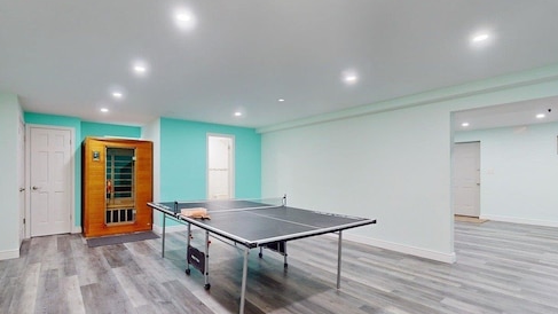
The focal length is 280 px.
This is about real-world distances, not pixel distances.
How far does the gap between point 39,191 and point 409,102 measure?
6740 millimetres

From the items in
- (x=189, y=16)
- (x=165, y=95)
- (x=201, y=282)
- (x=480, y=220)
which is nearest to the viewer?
(x=189, y=16)

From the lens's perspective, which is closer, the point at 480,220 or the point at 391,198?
the point at 391,198

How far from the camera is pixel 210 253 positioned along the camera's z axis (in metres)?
4.12

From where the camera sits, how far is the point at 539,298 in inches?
117

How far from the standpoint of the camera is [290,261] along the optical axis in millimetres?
3841

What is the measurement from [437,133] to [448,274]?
196 centimetres

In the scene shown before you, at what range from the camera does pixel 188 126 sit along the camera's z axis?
5.93 metres

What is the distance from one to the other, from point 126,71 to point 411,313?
3867 mm

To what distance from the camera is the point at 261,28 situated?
2286 mm

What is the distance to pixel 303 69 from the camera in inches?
127

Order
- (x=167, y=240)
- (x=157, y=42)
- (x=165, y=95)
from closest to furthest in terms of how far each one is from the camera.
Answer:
1. (x=157, y=42)
2. (x=165, y=95)
3. (x=167, y=240)

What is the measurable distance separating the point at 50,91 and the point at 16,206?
1.78 m

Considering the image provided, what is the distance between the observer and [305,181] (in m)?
6.20

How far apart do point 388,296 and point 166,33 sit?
10.8ft

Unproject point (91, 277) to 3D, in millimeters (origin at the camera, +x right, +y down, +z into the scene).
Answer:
(-2250, 1444, 3037)

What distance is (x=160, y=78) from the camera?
3366 millimetres

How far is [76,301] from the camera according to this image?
8.05ft

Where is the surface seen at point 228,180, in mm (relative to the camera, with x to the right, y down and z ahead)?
(-1287, 599, 6746)

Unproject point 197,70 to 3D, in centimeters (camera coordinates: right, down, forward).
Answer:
(-95, -98, 315)

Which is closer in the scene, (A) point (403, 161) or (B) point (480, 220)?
(A) point (403, 161)

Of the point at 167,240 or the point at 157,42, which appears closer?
the point at 157,42

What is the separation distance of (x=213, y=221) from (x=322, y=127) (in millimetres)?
3672
